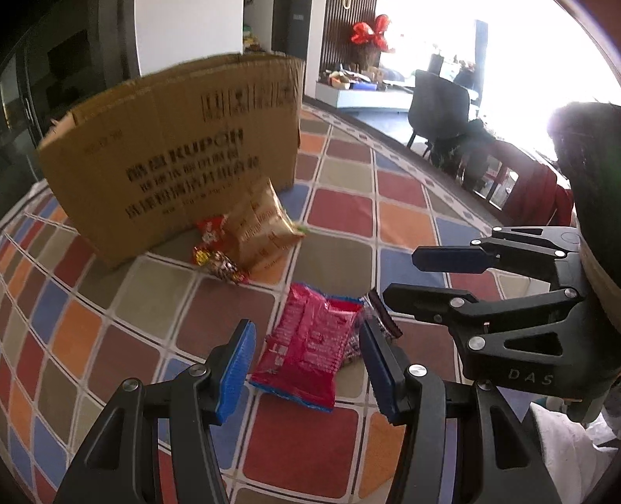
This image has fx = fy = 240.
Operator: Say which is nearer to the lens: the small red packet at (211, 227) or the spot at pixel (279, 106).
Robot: The spot at pixel (279, 106).
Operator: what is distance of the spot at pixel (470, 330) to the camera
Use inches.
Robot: ~3.1 in.
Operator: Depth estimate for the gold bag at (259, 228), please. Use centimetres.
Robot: ~17.8 cm.
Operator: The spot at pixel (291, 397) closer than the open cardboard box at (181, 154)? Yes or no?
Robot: Yes.
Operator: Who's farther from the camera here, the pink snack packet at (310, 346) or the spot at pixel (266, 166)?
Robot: The spot at pixel (266, 166).
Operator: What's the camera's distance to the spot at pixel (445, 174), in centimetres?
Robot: ~34.4 cm.
